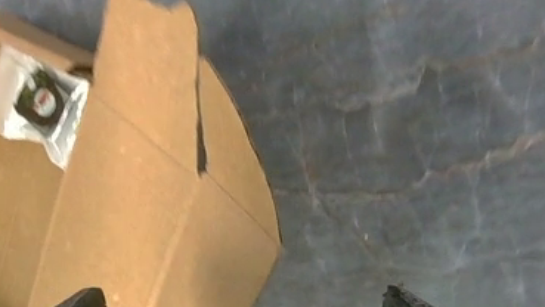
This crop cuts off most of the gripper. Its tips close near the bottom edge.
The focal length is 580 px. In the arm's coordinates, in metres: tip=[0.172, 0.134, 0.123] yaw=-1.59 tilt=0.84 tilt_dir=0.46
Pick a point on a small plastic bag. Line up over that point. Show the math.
Small plastic bag: at (37, 104)
Going straight down, the gripper lands at: (363, 238)
Gap right in the picture ≈ -0.169 m
Gap up in the picture ≈ 0.062 m
Picture right, in the arm's axes = (cos(yaw), sin(yaw)) = (cos(-1.59), sin(-1.59)) = (-0.019, -1.000)
Picture up, in the arm's axes = (-sin(yaw), cos(yaw)) = (1.000, -0.019)
Move = gap right * picture right + gap up * picture up = -0.169 * (-0.019, -1.000) + 0.062 * (1.000, -0.019) = (0.065, 0.168) m
Goal = tip + move = (0.172, 0.134) + (0.065, 0.168) = (0.237, 0.302) m
Distance to move = sqrt(0.065^2 + 0.168^2) = 0.180 m
Already lined up (within 0.02 m)? 0.180 >= 0.02, so no
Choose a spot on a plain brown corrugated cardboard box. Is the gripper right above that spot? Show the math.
Plain brown corrugated cardboard box: at (158, 211)
Going straight down, the gripper lands at: (363, 238)
Gap right in the picture ≈ -0.049 m
Gap up in the picture ≈ 0.018 m
Picture right, in the arm's axes = (cos(yaw), sin(yaw)) = (cos(-1.59), sin(-1.59)) = (-0.019, -1.000)
Picture up, in the arm's axes = (-sin(yaw), cos(yaw)) = (1.000, -0.019)
Move = gap right * picture right + gap up * picture up = -0.049 * (-0.019, -1.000) + 0.018 * (1.000, -0.019) = (0.019, 0.049) m
Goal = tip + move = (0.172, 0.134) + (0.019, 0.049) = (0.191, 0.183) m
Distance to move = sqrt(0.019^2 + 0.049^2) = 0.053 m
Lined up (within 0.02 m)? 0.053 >= 0.02, so no
